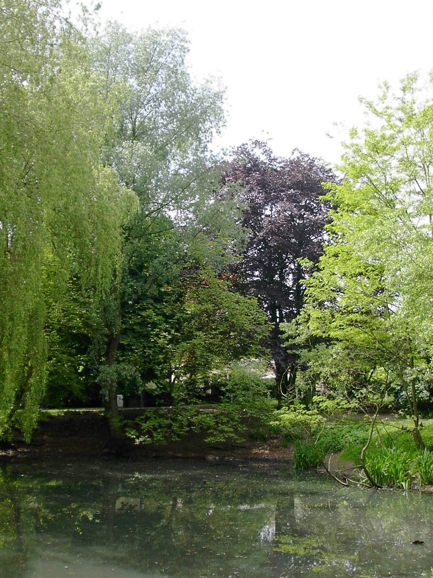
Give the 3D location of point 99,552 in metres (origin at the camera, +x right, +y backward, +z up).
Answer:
(-1.52, -7.38, -3.42)

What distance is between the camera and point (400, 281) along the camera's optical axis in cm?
1045

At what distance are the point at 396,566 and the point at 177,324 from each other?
12.3 m

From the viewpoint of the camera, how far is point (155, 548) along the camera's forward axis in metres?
7.64

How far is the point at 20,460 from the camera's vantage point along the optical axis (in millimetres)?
16656

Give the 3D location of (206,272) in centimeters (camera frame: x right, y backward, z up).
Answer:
(-31, -1819, 54)

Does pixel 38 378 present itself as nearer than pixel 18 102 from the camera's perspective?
No

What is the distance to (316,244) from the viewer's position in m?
20.4

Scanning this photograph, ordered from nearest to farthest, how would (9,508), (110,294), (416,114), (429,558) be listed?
(429,558)
(9,508)
(416,114)
(110,294)

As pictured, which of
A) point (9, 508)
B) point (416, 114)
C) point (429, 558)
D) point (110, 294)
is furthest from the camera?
point (110, 294)

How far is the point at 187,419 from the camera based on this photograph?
17.7 metres

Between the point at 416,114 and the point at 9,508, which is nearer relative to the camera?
the point at 9,508

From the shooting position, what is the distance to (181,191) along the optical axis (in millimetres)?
17125

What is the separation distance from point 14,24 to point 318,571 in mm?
7596

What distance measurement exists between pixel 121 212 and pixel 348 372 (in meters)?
6.99

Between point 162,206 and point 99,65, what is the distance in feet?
14.8

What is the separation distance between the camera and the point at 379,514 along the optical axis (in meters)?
9.73

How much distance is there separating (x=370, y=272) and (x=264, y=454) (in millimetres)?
7142

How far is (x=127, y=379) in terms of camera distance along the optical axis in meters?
16.8

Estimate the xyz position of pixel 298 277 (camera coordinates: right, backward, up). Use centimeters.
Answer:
(305, -2111, 43)

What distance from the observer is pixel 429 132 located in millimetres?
13188

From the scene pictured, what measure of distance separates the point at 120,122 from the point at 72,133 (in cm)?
984

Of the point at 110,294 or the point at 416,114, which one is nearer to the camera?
the point at 416,114
